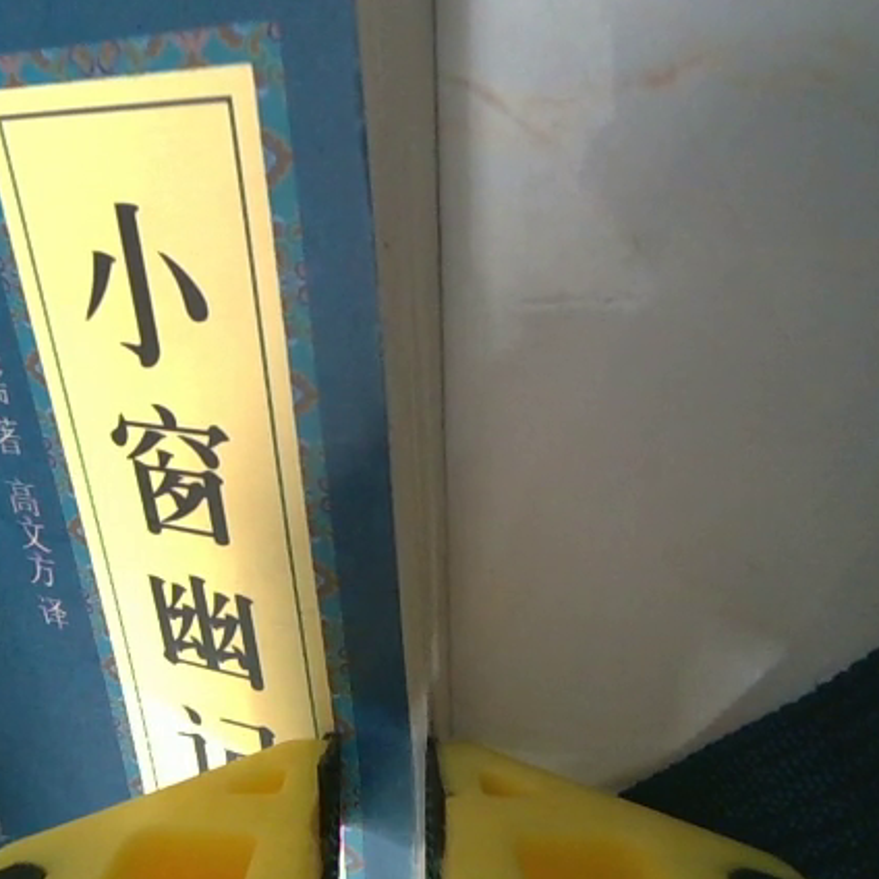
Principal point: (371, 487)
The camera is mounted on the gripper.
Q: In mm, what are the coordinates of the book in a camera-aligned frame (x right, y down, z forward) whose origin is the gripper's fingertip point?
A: (-30, -49, -16)
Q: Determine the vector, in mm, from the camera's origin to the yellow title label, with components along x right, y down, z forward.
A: (-20, -26, 69)
